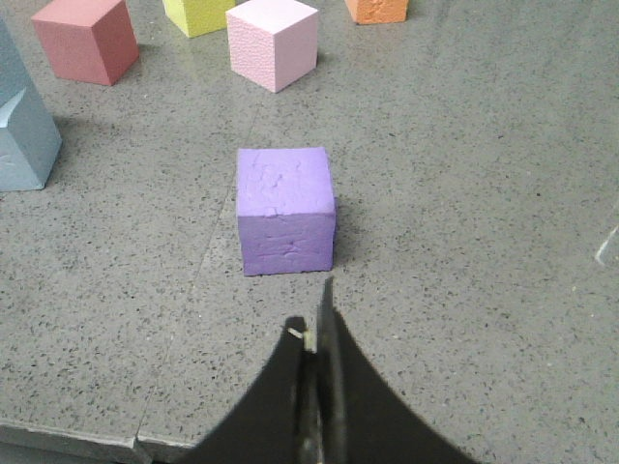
Q: Could you estimate how far the spot at 51,324 is from the camera (mm)?
A: 291
Q: Need depth of the spot at 378,171 from the camera. (in mm)
A: 386
Q: I'm checking: the spot at 179,170 further than 200 mm from the camera?
A: yes
Q: Please identify which of the spot at 269,194 and the spot at 121,75 is nearest the camera.
A: spot at 269,194
